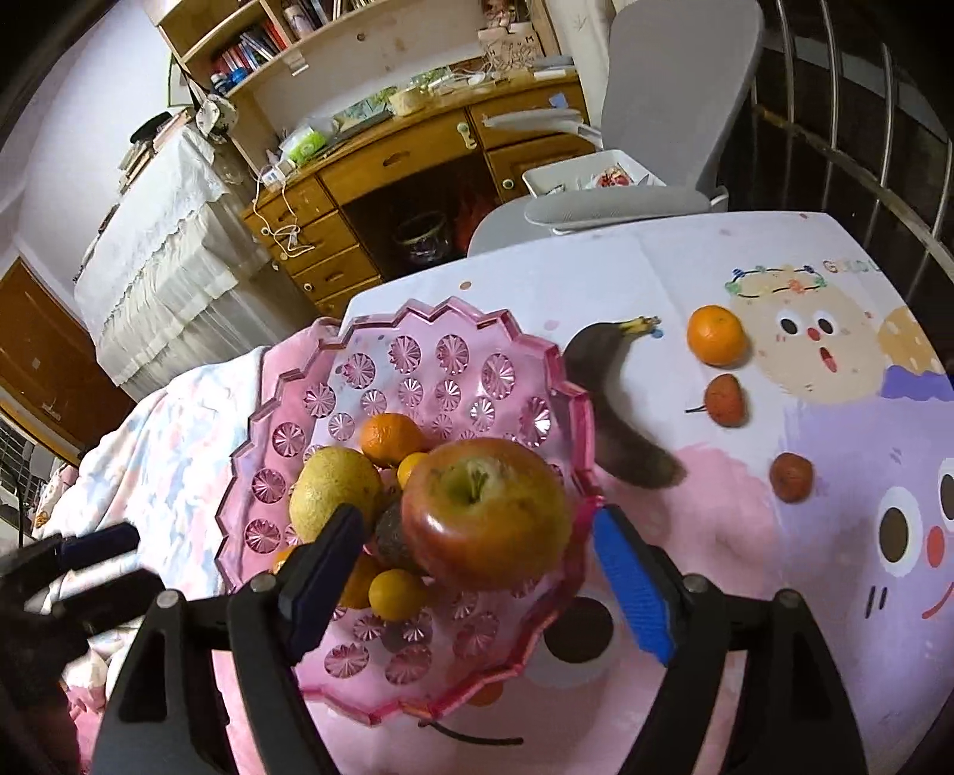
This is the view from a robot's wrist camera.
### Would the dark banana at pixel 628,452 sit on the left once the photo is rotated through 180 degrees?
yes

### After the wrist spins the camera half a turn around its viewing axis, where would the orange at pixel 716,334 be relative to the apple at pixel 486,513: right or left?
left

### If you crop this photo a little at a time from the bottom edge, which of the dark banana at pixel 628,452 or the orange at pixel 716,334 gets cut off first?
the dark banana

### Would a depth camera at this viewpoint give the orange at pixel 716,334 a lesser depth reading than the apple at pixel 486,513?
no

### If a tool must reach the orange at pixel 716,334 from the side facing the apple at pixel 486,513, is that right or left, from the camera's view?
left

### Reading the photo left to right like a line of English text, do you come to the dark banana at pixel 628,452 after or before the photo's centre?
after

